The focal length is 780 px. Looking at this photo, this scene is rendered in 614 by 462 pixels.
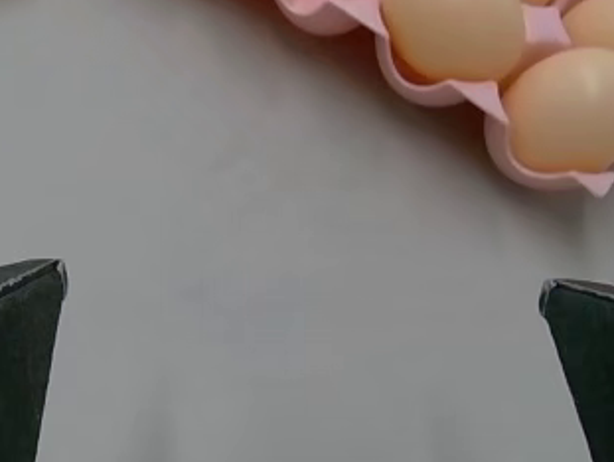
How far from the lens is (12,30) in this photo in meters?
0.254

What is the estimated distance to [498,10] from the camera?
0.805 ft

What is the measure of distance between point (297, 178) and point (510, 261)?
7.1cm

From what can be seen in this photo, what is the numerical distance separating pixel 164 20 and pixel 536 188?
0.141m

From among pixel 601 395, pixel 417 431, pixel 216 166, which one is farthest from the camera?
pixel 216 166

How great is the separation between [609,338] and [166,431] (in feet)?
0.413

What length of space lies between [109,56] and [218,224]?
2.94 inches

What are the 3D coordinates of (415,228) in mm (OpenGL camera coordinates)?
(33, 1, -245)

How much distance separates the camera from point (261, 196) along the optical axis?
0.238 meters

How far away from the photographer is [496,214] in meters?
0.257

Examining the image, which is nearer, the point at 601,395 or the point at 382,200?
the point at 601,395

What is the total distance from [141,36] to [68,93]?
3.7 centimetres

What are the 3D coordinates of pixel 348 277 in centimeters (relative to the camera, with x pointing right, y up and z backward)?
(1.2, -1.4, -22.8)

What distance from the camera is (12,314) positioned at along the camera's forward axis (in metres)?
0.079

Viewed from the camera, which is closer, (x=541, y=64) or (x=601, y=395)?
(x=601, y=395)

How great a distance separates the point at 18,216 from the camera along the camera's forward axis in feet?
0.700

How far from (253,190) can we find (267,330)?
1.90 inches

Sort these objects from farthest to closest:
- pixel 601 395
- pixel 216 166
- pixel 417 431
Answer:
pixel 216 166, pixel 417 431, pixel 601 395

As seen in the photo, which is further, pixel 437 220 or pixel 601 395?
pixel 437 220

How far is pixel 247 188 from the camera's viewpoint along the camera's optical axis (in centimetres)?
23.9

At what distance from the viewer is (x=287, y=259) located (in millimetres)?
227

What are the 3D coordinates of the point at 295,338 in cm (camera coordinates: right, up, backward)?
(-0.3, -2.9, -21.2)

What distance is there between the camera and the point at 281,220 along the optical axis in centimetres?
23.5
